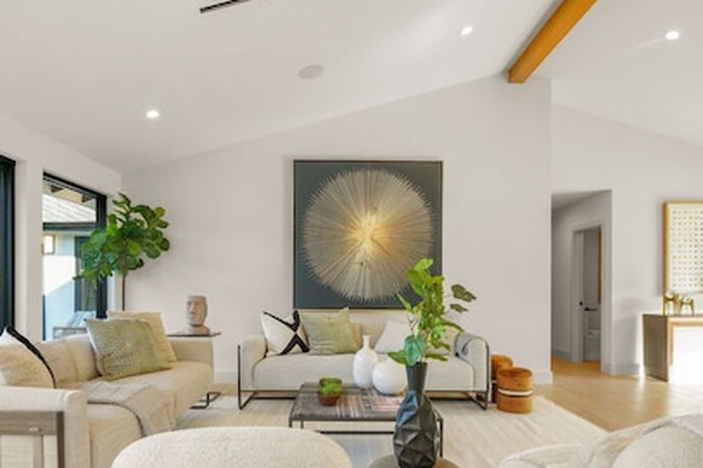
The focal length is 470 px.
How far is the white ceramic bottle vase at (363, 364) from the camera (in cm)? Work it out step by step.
Opposite edges: (370, 336), (358, 387)
True size ≈ 37.0 cm
Size in the image = √((370 − 358)² + (387 − 336)²) = 52 px
Depth = focal length × true size ÷ size in the image = 470 × 37.0 ÷ 52 = 334.4 cm
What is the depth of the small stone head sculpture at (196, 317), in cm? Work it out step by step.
Opposite edges: (195, 294), (198, 335)
True size ≈ 39.3 cm
Size in the image = √((198 − 195)² + (335 − 294)²) = 41 px
Depth = focal length × true size ÷ size in the image = 470 × 39.3 ÷ 41 = 450.5 cm
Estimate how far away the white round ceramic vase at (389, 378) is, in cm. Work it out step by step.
Opposite edges: (388, 356), (388, 395)
True size ≈ 25.5 cm
Size in the image = 395 − 356 = 39 px
Depth = focal length × true size ÷ size in the image = 470 × 25.5 ÷ 39 = 307.3 cm
